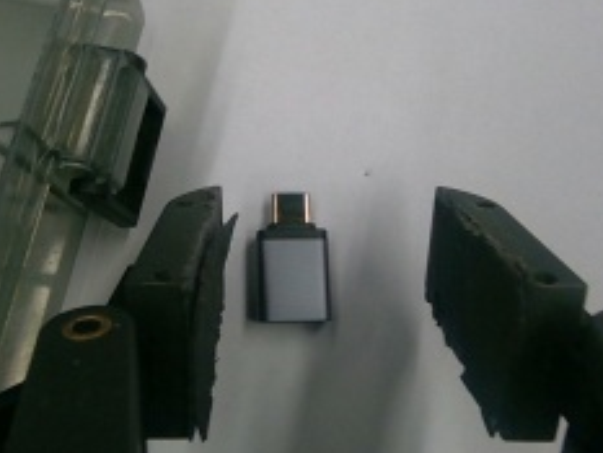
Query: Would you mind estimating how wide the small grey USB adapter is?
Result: 1.4 cm.
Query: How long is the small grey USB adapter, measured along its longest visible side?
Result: 2.6 cm.
